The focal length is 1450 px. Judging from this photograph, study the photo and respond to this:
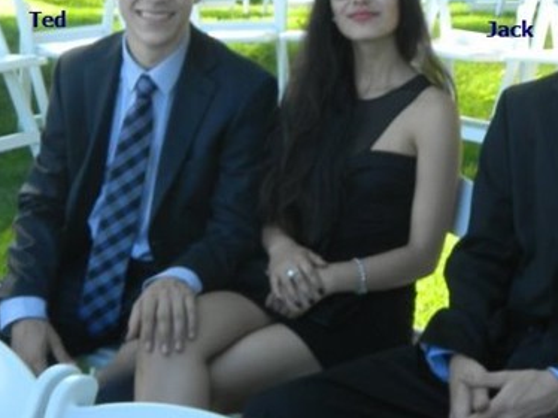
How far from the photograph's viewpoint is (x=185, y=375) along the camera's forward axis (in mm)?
3174

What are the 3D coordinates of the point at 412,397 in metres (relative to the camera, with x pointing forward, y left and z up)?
(3.00, -0.28, -0.39)

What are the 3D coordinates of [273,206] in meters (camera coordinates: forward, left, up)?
(3.58, 0.01, 0.01)

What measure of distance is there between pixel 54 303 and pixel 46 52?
4.11 m

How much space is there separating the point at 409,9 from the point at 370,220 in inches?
21.0

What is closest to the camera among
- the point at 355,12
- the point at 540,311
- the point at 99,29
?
the point at 540,311

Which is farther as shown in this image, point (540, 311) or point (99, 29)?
point (99, 29)

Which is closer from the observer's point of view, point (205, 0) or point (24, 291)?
point (24, 291)

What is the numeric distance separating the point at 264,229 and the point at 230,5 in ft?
24.9

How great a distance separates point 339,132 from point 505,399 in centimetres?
94

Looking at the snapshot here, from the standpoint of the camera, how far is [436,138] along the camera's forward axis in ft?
11.3

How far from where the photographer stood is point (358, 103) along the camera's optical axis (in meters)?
3.57

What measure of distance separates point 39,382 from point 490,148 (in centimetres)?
127

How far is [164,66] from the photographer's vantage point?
3634 millimetres

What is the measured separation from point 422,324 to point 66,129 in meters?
1.76

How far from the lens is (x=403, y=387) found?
3.03m

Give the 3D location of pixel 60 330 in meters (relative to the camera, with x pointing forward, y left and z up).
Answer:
(3.60, 0.54, -0.30)

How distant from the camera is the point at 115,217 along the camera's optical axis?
3590mm

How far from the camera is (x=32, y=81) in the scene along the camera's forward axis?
25.7 ft

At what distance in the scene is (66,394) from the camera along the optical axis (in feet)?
7.12

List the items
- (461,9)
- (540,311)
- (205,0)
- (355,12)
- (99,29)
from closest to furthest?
(540,311), (355,12), (99,29), (205,0), (461,9)

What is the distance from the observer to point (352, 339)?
3417mm
